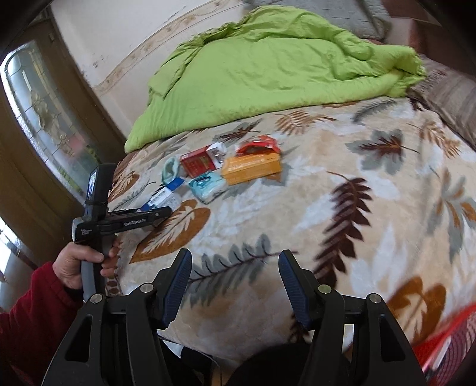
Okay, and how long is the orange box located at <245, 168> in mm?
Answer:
101 mm
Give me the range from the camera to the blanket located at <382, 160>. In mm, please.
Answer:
217 mm
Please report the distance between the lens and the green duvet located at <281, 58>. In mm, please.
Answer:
459 mm
